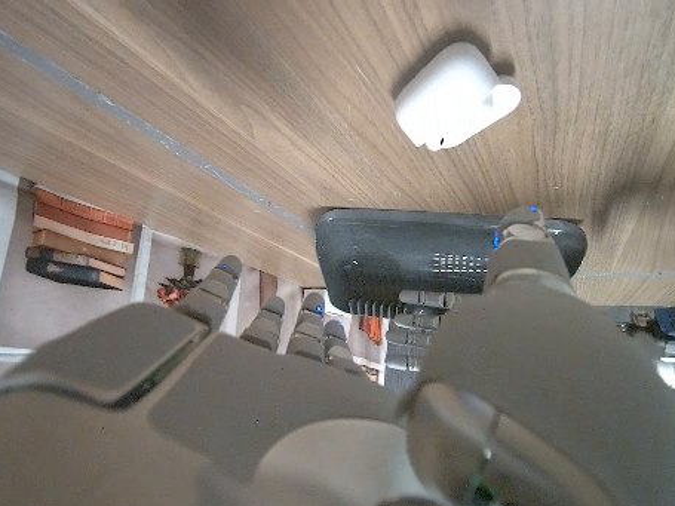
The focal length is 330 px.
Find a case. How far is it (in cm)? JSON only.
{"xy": [457, 95], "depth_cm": 18.1}
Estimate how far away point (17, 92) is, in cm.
25.9
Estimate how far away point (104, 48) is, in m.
0.21
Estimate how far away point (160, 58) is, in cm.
21.0
